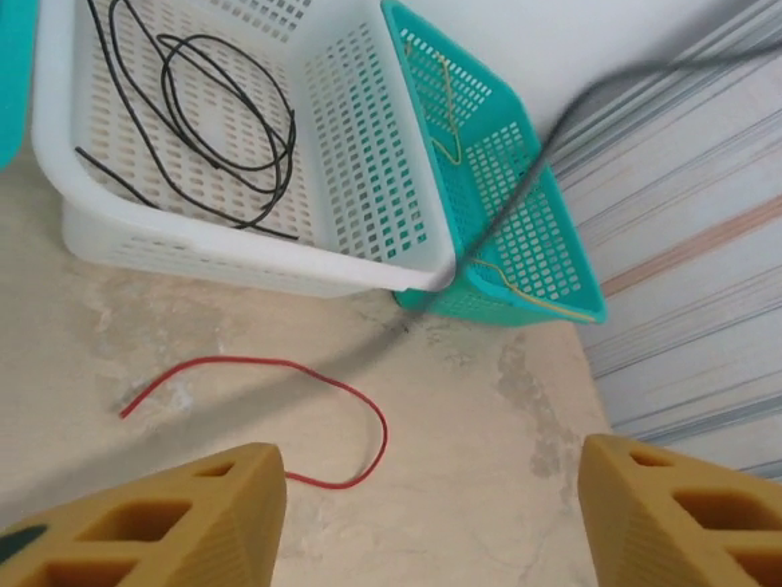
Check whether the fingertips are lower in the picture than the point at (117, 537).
no
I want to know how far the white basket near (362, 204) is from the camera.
about 17.3 in
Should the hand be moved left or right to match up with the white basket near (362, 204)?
left
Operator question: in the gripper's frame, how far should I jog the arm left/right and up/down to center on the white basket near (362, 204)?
2.2 in left; 2.8 in down
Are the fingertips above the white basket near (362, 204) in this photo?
no
